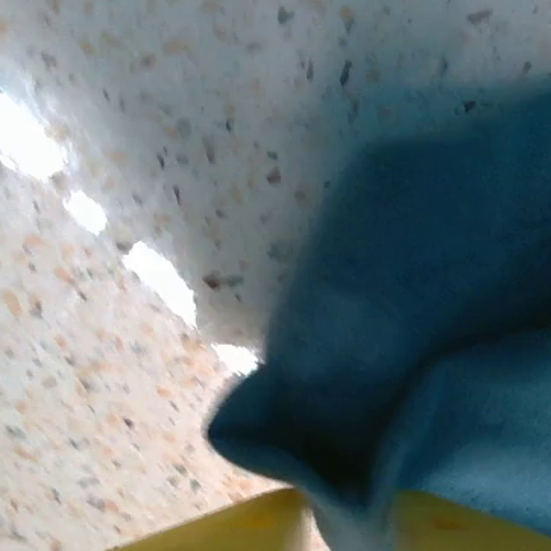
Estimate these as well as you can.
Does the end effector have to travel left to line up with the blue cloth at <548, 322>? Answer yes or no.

no

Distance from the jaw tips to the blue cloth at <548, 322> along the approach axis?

0.026 m

